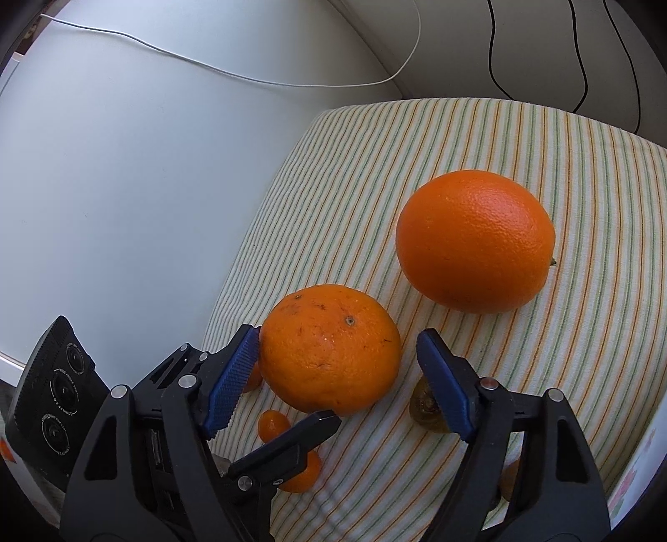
Input: quick q: the point at (201, 121) under 48 cm from the cam?
Output: Yes.
Input: What's the depth to the point at (221, 289)? Give it in cm.
Output: 25.8 cm.
Input: What's the camera depth reading for the point at (416, 316)? Give it in cm.
Output: 12.2 cm.
Input: How far would I have to move to get from the kiwi seen at (425, 407) to the point at (498, 237) in a straight line? Give it in cm.
Output: 8.1 cm.
Input: Can you tell how far the kiwi seen at (425, 407) is from the camera? Give it in cm.
Output: 10.0 cm.
Input: Need the farther of the point at (260, 319) and the point at (498, 237) from the camera.
Output: The point at (260, 319).
Input: How far away does the point at (233, 249) sit from the point where this was shot? Give it in cm.
Output: 26.2 cm.
Input: Has the point at (244, 86) got more than 12 cm of space between it and the camera?
Output: Yes.
